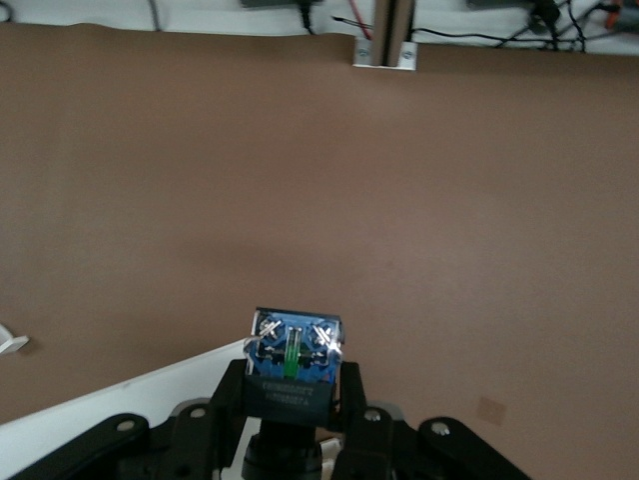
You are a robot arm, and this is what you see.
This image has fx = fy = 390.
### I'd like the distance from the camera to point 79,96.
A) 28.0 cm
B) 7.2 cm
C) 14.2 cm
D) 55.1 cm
D)

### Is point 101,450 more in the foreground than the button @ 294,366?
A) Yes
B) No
A)

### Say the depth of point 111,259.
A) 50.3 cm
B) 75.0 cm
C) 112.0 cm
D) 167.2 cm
A)

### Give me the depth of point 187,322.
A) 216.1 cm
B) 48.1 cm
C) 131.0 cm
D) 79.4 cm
B)

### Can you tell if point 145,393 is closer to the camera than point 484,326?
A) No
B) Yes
B)

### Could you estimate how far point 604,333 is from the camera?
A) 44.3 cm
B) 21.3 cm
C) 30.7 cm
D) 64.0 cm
A)

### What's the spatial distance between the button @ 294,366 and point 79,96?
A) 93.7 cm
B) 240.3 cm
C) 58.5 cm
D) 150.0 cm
C)

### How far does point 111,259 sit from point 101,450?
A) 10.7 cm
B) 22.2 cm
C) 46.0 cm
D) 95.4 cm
C)

